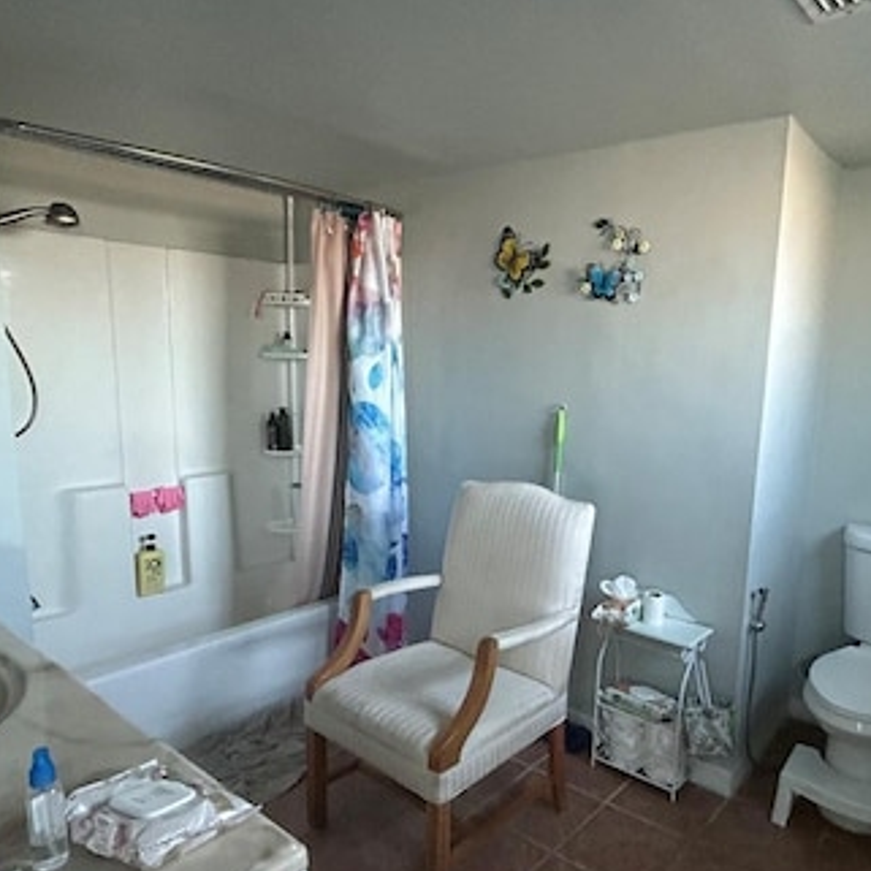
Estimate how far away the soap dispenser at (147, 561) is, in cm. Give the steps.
Edge pixels: (148, 533), (151, 596)
Actual span ≈ 27.3 cm
Apparent span = √((151 - 148)² + (596 - 533)²) = 63 px
Focal length ≈ 680 px
Distance = focal length · actual span / apparent span = 680 · 27.3 / 63 = 294.7 cm
